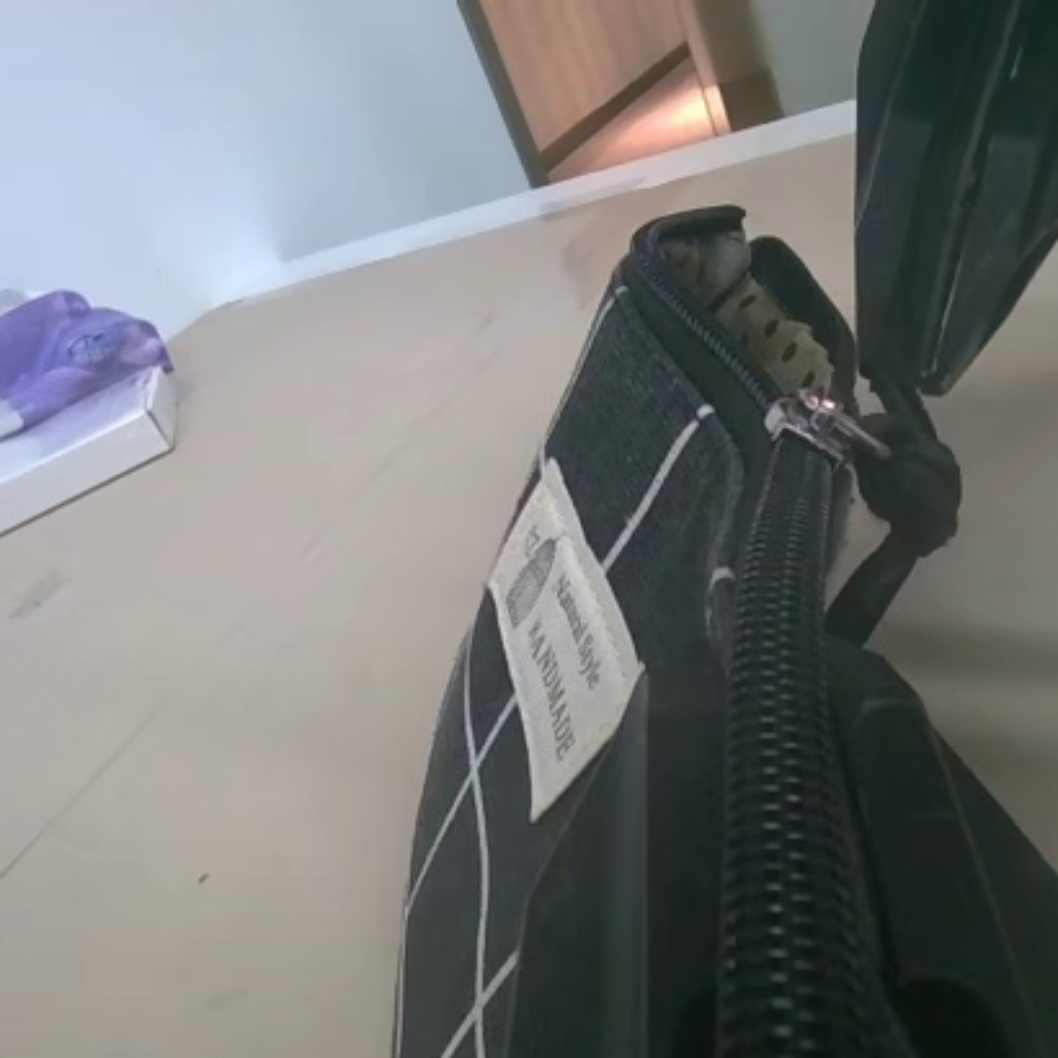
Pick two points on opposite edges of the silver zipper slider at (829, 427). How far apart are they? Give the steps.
Real size: about 1.3 cm
Opposite edges: (773, 405), (888, 451)
Size in the image = sqrt((888 - 773)^2 + (451 - 405)^2) = 124 px
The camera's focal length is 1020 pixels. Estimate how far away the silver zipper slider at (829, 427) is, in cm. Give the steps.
Distance from the camera = focal length * real size / size in the image = 1020 * 1.3 / 124 = 10.7 cm
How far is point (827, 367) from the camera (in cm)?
12.0
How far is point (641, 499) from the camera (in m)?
0.126
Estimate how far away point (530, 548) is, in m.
0.155
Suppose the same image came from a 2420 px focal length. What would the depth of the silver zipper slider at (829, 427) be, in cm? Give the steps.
Distance from the camera = focal length * real size / size in the image = 2420 * 1.3 / 124 = 25.4 cm
